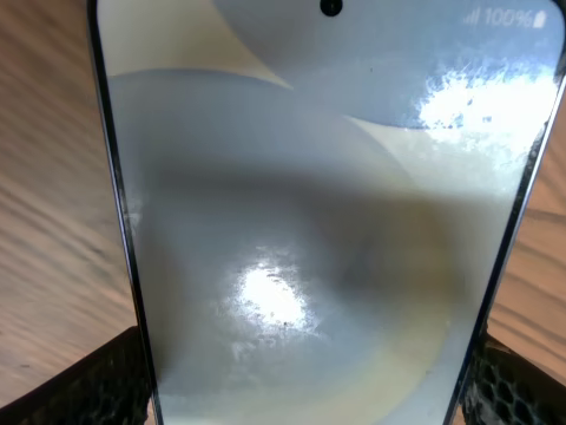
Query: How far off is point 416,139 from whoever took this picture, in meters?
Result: That's 0.068 m.
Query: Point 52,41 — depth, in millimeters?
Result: It's 113 mm away.
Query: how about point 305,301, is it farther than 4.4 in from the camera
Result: No.
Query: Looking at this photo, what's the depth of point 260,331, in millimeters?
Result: Approximately 89 mm.
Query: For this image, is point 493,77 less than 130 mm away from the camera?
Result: Yes.
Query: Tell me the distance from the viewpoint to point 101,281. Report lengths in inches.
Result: Roughly 5.9 in from the viewpoint.
